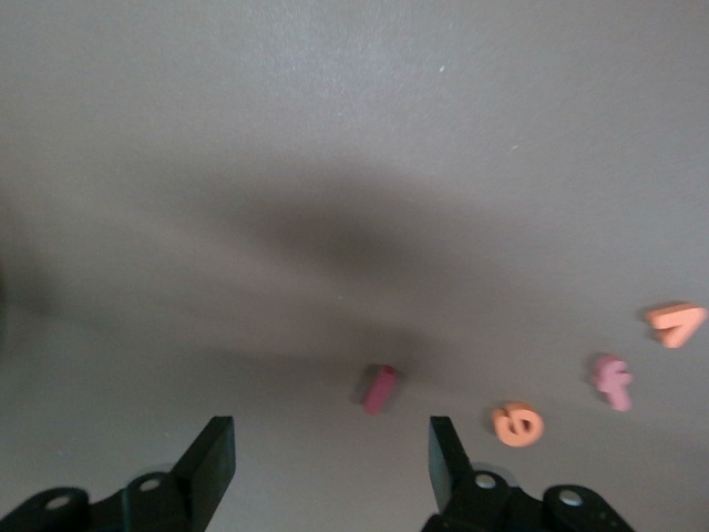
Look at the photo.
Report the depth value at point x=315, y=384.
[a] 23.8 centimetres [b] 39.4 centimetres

a

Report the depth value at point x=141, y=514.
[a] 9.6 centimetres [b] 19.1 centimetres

a

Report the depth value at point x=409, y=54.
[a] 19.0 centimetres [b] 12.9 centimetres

a

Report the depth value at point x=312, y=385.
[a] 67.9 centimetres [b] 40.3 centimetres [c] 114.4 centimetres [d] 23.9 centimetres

d

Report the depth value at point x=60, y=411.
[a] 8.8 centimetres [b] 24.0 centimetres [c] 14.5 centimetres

b

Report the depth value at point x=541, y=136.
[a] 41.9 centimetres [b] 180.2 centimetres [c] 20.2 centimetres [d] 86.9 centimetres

c

